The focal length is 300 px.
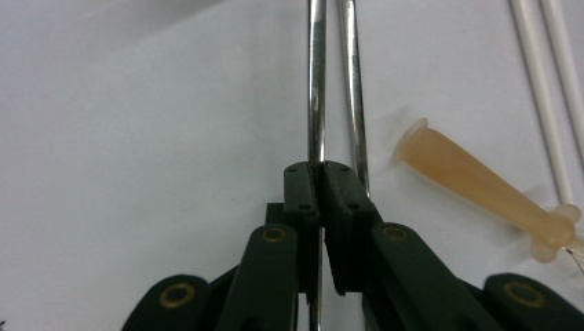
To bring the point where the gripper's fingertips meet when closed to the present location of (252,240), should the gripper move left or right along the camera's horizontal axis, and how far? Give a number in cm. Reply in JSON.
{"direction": "left", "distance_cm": 1.9}

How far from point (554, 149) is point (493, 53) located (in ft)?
0.175

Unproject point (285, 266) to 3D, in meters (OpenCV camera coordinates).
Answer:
(-0.001, 0.020, 0.060)

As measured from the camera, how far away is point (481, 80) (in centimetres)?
13.8

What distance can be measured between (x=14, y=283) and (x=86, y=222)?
42 mm

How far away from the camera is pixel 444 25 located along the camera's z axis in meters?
0.137

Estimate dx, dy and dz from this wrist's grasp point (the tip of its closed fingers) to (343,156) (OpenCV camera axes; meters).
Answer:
(0.014, -0.012, 0.024)

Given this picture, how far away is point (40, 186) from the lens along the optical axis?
0.134 m

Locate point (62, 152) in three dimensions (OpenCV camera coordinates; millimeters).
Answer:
(-104, -6, 134)

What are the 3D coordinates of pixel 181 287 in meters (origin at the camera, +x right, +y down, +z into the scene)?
(-0.021, 0.023, 0.057)

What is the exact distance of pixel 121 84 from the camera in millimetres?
134

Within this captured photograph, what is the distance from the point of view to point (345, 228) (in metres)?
0.076

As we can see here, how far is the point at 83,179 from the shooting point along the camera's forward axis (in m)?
0.134

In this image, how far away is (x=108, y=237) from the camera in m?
0.135

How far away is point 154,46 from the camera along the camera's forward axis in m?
0.135

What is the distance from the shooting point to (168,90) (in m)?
0.135

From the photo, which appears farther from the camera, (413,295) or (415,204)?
(415,204)

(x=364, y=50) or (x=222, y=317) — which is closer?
(x=222, y=317)

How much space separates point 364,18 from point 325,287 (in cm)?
12.2

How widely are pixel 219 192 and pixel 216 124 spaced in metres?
0.031

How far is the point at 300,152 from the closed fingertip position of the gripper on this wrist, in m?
0.028

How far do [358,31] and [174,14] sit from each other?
3.32 inches

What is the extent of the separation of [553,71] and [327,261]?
0.137 metres

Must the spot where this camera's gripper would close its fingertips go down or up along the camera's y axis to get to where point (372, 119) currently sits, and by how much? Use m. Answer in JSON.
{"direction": "up", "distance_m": 0.029}

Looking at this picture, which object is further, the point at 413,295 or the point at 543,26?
the point at 543,26
